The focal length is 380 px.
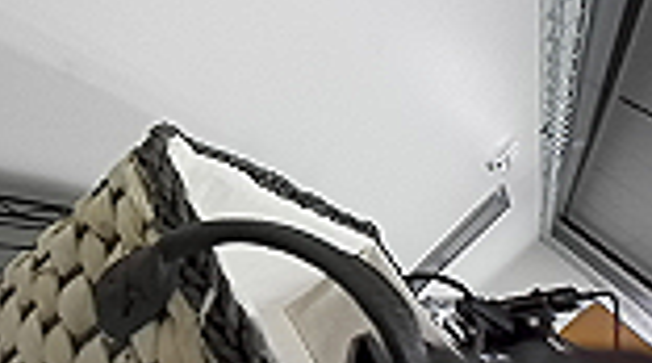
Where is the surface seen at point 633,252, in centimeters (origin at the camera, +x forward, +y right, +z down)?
(322.4, 259.3, 60.2)

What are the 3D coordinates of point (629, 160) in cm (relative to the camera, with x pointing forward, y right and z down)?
(211.2, 166.7, -11.4)

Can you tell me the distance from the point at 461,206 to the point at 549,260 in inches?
108.46

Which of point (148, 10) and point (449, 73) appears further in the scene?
point (449, 73)

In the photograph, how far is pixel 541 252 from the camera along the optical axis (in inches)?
144.64

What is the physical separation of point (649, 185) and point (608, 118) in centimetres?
56.4

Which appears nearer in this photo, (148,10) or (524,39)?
(148,10)

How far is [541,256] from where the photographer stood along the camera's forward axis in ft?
12.014

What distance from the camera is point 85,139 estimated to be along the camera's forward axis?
45.0 cm

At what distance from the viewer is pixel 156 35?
1.393ft

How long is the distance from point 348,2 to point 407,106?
312mm

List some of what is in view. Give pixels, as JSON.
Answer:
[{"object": "small dark loop handle", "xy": [286, 239]}]

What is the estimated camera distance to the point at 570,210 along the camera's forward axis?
3654mm

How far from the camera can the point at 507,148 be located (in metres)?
1.329

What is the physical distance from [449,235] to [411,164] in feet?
2.618

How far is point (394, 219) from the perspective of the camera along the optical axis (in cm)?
117.5

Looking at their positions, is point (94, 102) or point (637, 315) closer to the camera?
point (94, 102)

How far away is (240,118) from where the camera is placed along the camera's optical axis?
57.3 centimetres
